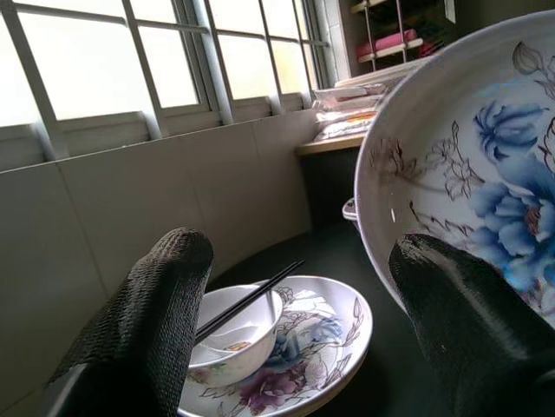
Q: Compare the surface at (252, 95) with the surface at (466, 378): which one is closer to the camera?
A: The surface at (466, 378), it seems.
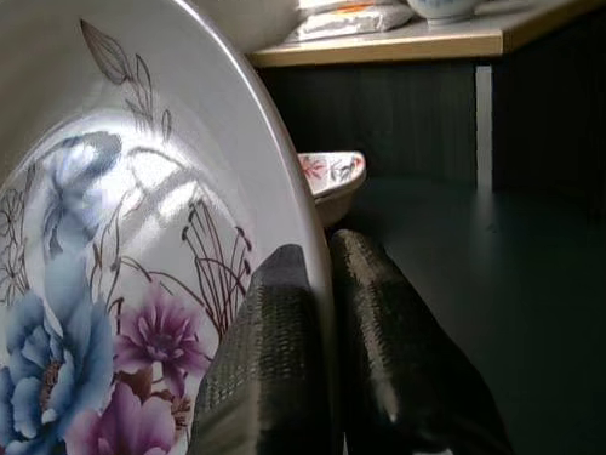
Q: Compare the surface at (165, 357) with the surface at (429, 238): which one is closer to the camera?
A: The surface at (165, 357), it seems.
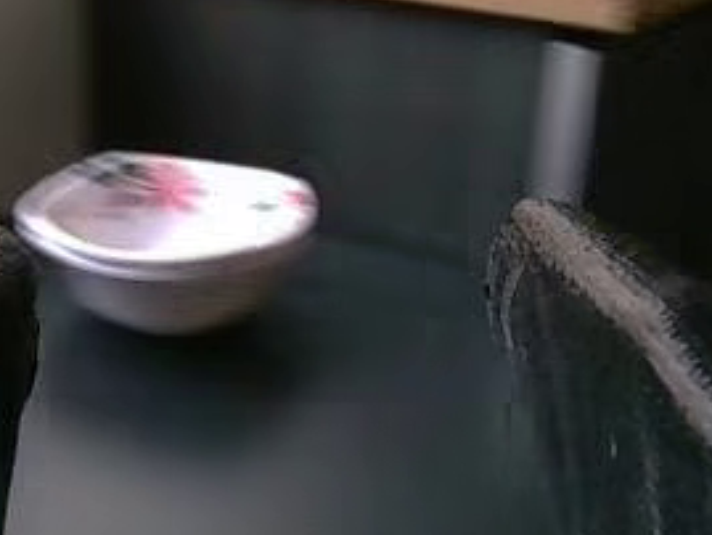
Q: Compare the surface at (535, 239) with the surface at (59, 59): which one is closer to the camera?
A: The surface at (535, 239), it seems.
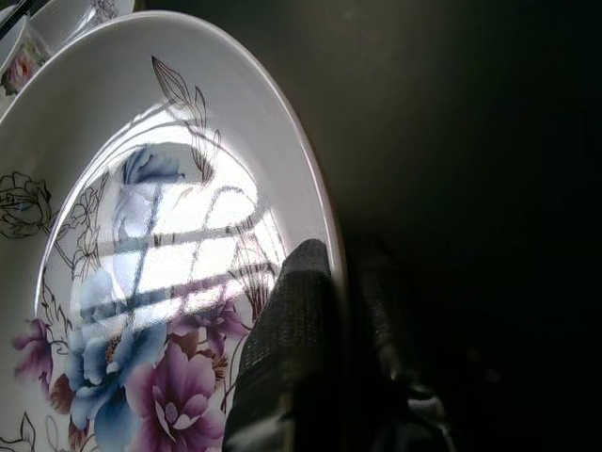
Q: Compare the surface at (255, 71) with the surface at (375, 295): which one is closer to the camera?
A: The surface at (375, 295), it seems.
